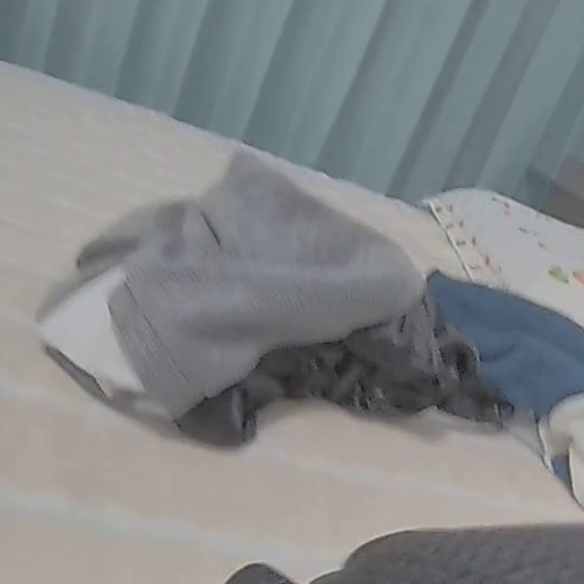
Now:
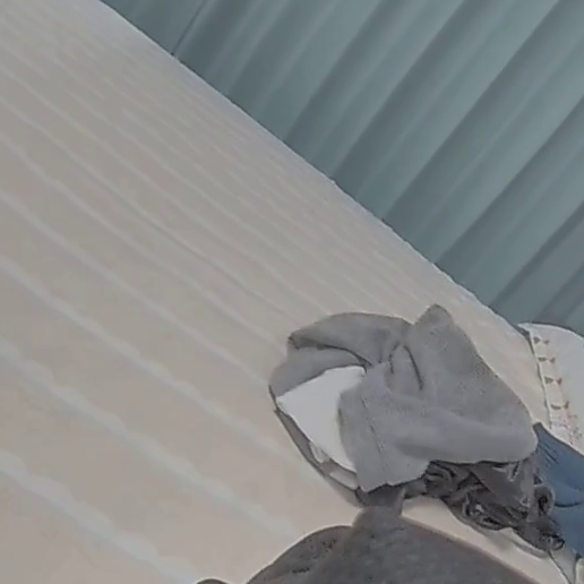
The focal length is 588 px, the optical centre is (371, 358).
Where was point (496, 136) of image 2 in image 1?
[333, 15]
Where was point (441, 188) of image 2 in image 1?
[294, 89]
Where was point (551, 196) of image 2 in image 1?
[413, 59]
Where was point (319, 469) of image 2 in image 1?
[117, 407]
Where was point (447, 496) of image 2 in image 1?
[327, 391]
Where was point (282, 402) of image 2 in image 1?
[46, 333]
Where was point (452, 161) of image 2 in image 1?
[295, 56]
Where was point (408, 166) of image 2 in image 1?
[250, 78]
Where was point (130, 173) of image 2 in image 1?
out of view
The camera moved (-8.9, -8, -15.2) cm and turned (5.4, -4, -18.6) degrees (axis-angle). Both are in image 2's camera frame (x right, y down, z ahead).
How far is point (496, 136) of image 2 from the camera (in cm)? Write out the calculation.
Same point in image 1: (333, 15)
Lens distortion: too large to triangulate
Depth ≈ 154.1 cm
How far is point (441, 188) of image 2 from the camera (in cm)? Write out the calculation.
Same point in image 1: (294, 89)
Lens distortion: too large to triangulate
Depth ≈ 161.9 cm
